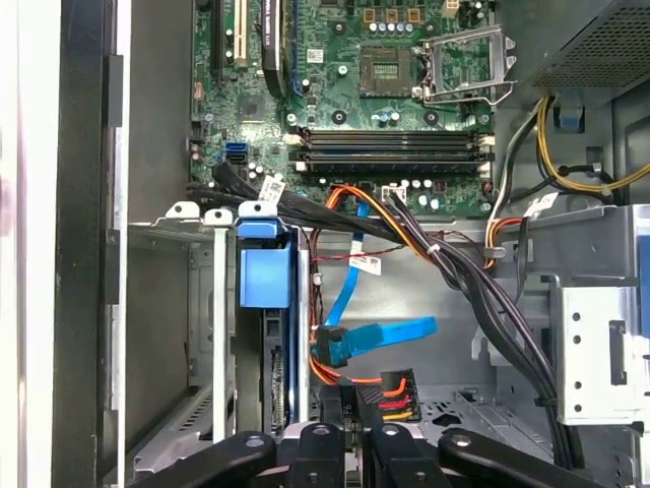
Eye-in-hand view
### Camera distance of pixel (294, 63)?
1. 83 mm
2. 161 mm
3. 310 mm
3

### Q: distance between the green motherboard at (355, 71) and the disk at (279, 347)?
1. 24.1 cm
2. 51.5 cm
1

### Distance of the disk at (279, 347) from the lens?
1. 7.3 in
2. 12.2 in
1

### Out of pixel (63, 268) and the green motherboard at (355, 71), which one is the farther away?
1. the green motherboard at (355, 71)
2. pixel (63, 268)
1

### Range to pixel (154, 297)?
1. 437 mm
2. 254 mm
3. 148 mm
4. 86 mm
2

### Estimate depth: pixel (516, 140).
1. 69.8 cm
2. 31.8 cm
2

